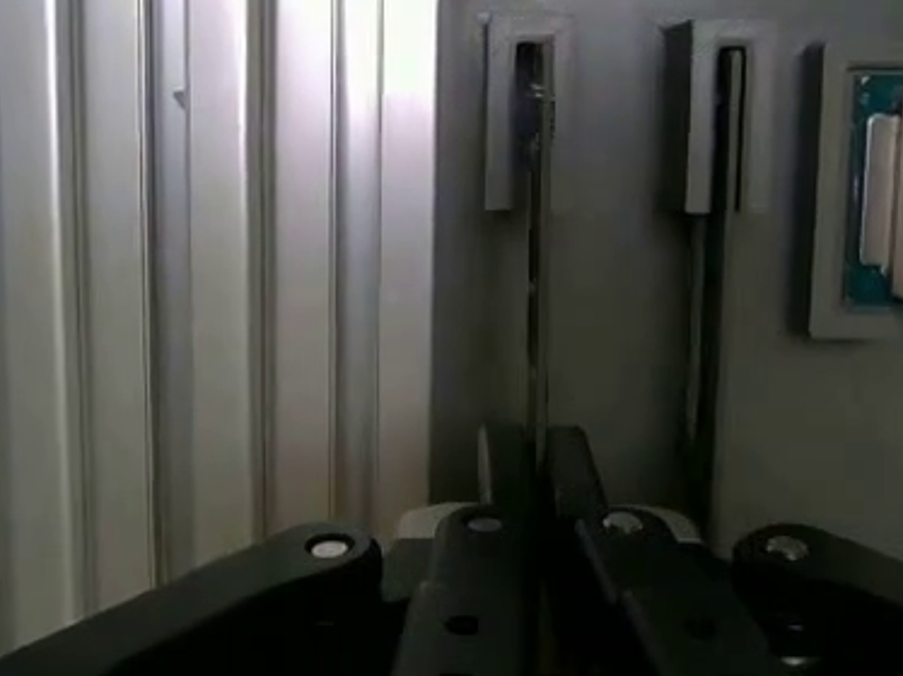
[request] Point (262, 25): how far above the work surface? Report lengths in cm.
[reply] Its height is 0.0 centimeters.
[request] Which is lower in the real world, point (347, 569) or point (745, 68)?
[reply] It's point (745, 68).
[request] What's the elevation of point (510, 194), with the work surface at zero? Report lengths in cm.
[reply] It's 2.3 centimeters up.
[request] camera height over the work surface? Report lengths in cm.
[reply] The camera is at 19.8 centimeters.
